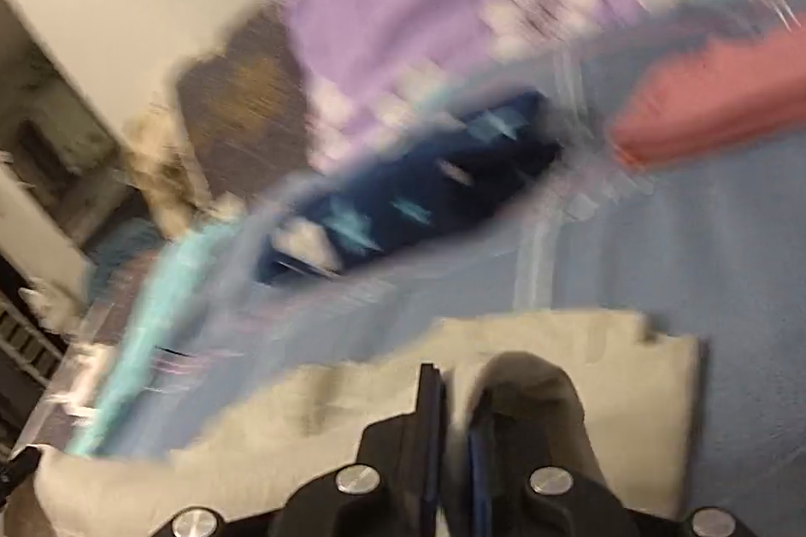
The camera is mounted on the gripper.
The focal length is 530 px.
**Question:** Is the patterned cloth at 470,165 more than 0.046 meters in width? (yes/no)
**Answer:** Yes

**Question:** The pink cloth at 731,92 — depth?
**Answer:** 0.317 meters

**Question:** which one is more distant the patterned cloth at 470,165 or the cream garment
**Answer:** The patterned cloth

